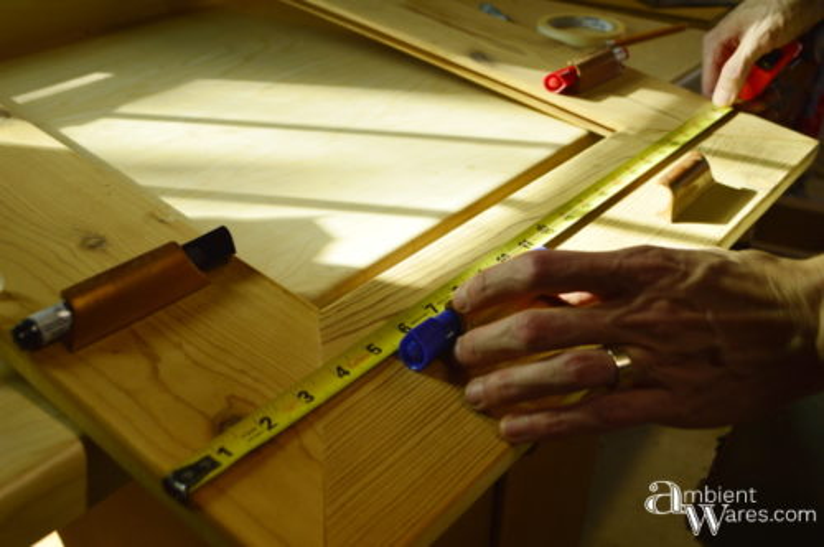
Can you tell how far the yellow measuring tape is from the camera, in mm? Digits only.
758
